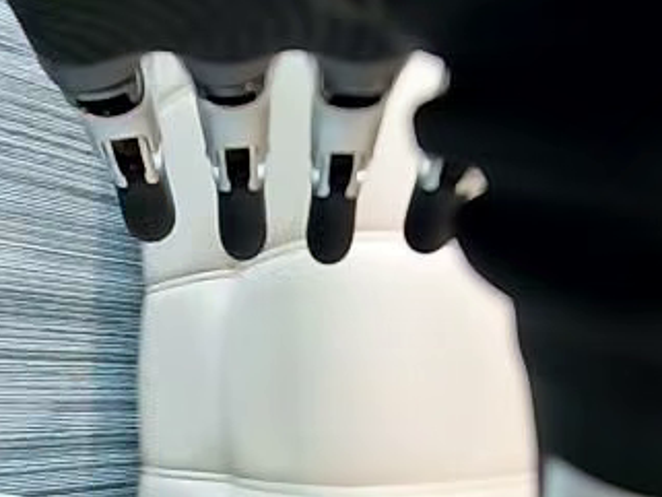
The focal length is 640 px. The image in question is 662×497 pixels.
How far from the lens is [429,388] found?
471mm

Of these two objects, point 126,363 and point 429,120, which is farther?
point 126,363

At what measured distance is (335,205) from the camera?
173mm

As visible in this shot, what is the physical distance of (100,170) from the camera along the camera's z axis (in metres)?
0.722

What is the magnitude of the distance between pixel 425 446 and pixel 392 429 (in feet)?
0.094

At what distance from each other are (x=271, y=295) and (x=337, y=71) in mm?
434

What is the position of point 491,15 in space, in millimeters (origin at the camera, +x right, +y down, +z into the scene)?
(13, -19, 57)

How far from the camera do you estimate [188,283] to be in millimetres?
649

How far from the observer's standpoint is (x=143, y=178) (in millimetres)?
167

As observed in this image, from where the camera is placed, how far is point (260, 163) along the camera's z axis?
176 millimetres

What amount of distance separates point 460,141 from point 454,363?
17.22 inches

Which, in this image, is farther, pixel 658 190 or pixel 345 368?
pixel 345 368

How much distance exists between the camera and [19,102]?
2.204ft

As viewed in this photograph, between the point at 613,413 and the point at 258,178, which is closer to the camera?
the point at 613,413

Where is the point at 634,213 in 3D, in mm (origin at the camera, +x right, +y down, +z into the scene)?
(24, -3, 52)

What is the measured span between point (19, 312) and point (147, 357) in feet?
0.436

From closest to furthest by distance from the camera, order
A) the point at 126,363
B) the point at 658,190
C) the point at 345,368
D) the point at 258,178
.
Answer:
the point at 658,190 < the point at 258,178 < the point at 345,368 < the point at 126,363

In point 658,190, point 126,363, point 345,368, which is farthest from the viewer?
point 126,363

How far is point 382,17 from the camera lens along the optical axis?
6.9 cm

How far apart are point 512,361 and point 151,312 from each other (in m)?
0.387

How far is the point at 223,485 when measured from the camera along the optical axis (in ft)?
1.802

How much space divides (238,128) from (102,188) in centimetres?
60.8

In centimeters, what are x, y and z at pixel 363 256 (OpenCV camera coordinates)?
(2.4, 0.7, 48.7)
